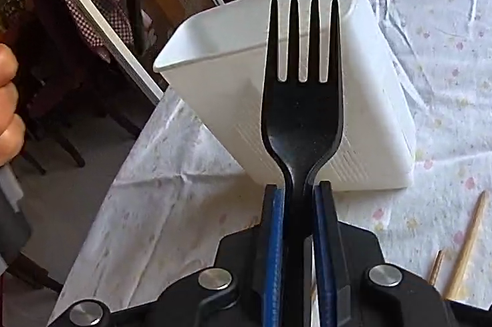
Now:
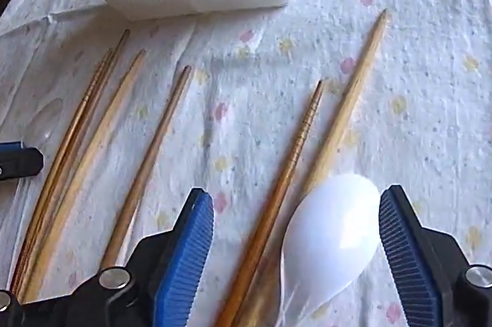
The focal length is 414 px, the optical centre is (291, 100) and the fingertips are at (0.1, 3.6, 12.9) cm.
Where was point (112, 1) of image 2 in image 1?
[251, 171]
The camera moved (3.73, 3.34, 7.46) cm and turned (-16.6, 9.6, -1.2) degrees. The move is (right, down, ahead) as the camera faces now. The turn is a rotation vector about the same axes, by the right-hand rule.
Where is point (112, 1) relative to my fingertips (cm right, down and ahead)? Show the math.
Same point in image 1: (251, 171)
Lens distortion: too large to triangulate
Estimated depth ≈ 25.9 cm
Right of the camera ≈ -12.2 cm
Down from the camera ≈ -6.8 cm
Offset = (right, down, depth) - fingertips = (-12.2, -6.8, 25.9) - (0.1, 3.6, 12.9) = (-12.3, -10.4, 13.0) cm
Between the fingers? no
